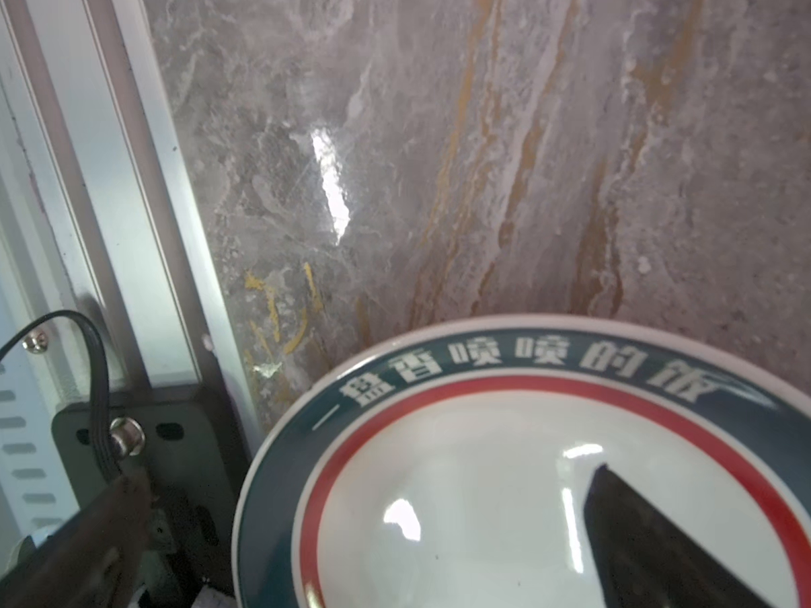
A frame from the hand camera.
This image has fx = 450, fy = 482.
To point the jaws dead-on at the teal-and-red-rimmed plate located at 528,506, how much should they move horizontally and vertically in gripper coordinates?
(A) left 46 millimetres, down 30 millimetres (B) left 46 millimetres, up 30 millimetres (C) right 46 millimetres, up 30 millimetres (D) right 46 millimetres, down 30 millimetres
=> D
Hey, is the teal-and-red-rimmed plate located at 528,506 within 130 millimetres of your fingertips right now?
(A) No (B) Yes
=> B
